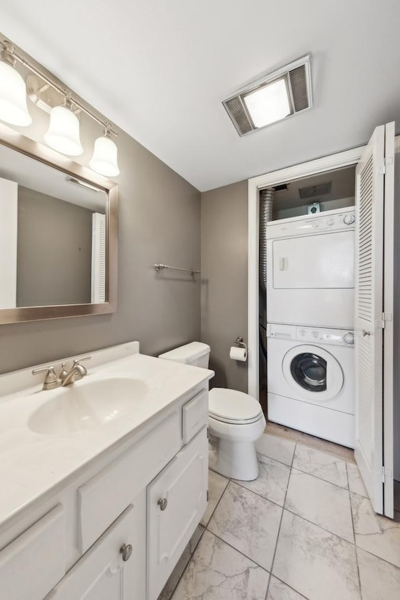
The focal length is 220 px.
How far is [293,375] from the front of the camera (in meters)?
1.93

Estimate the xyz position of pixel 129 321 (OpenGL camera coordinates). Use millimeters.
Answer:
(-460, -130, -1438)

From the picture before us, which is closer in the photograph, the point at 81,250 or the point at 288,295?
the point at 81,250

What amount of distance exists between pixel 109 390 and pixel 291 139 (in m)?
1.87

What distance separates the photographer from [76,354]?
1.14 meters

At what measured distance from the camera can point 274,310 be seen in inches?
78.3

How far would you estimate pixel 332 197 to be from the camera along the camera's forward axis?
93.7 inches

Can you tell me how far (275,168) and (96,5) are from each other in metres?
1.46

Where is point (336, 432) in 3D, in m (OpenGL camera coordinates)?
(1.06, -1.01, -1.77)

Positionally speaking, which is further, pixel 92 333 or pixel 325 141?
pixel 325 141

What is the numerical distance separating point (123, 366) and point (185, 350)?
646mm

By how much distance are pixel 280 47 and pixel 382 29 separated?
379 millimetres

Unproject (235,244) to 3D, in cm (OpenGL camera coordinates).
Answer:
(33, 53, -205)

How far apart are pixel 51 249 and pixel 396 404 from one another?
219 centimetres

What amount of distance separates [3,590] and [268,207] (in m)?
2.40

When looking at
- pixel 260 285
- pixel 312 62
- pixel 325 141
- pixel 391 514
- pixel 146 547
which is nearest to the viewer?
pixel 146 547

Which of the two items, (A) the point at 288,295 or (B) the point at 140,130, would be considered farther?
(A) the point at 288,295

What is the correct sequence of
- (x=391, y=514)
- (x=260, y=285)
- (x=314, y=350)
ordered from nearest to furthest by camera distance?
(x=391, y=514)
(x=314, y=350)
(x=260, y=285)

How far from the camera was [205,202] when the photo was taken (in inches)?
86.2

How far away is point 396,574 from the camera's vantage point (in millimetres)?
1017

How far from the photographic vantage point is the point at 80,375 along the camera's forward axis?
974 mm

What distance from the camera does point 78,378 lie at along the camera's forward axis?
101 centimetres

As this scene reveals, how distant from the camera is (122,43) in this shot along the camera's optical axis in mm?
880
